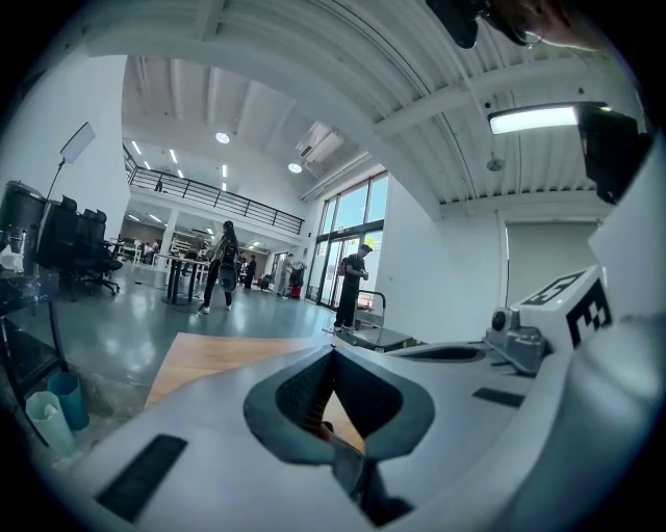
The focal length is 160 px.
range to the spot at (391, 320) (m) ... 3.0
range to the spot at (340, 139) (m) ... 4.2
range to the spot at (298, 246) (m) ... 7.2
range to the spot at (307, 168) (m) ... 5.7
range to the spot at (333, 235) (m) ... 5.7
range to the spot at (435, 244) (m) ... 2.7
